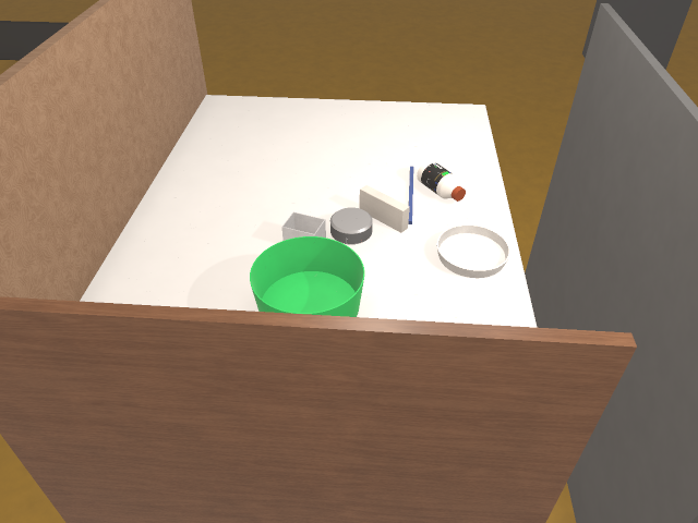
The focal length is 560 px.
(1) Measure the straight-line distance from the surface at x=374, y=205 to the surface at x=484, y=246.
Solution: 237 mm.
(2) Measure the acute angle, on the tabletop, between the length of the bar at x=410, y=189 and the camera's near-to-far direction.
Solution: 6 deg.
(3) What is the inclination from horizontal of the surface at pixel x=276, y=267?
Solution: 84 deg.
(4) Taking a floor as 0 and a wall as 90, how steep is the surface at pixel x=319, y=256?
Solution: 84 deg.
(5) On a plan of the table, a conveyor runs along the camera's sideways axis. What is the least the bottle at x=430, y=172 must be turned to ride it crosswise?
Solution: 33 deg.
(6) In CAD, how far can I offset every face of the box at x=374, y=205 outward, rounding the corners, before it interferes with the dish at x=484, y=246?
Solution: 76 mm.
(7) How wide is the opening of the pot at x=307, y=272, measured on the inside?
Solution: 187 mm.
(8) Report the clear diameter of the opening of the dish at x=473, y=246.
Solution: 133 mm.
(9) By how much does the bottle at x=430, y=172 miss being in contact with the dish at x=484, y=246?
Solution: 89 mm.
